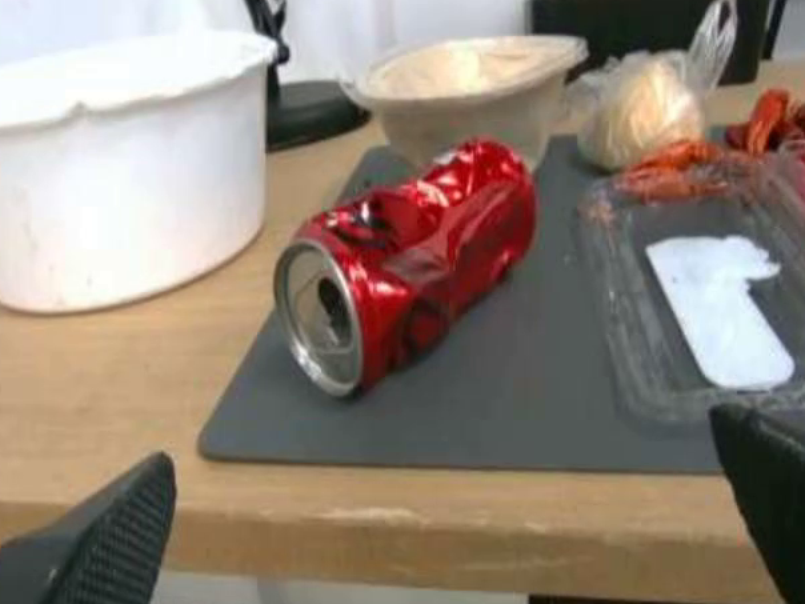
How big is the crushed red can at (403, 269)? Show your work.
Actual size ~ 13.8 cm
Opposite edges: (285, 329), (534, 205)
Size in the image = sqrt((534 - 285)**2 + (329 - 205)**2) = 278 px
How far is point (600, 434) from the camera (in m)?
0.254
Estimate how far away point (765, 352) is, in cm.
26.8
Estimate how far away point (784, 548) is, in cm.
9.6
